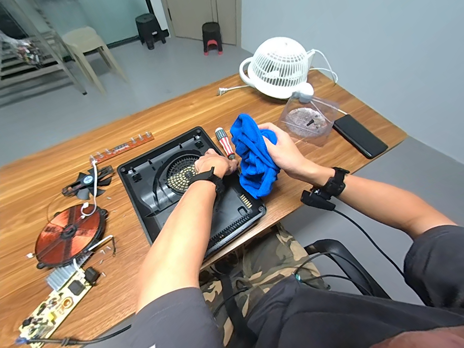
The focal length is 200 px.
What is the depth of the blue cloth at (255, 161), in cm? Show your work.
Edge pixels: (244, 113), (261, 197)
Real size: about 20.2 cm
Size in pixels = sqrt((261 - 244)^2 + (197 - 113)^2) = 86 px
Depth = focal length * real size / size in pixels = 200 * 20.2 / 86 = 47.0 cm
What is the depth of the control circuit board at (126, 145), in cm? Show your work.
Edge pixels: (89, 161), (152, 134)
Real size: about 22.3 cm
Size in pixels = sqrt((152 - 89)^2 + (161 - 134)^2) = 69 px
Depth = focal length * real size / size in pixels = 200 * 22.3 / 69 = 64.6 cm
